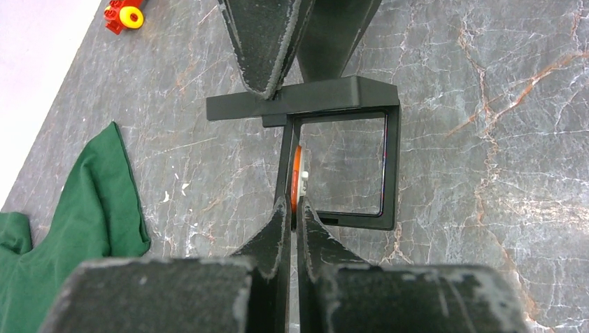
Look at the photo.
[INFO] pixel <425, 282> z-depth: 3.2 cm.
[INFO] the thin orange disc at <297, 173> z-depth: 13.9 cm.
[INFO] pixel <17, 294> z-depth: 31.2 cm.
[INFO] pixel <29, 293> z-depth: 30.7 cm.
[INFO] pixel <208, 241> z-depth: 25.5 cm.
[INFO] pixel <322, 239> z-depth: 9.2 cm.
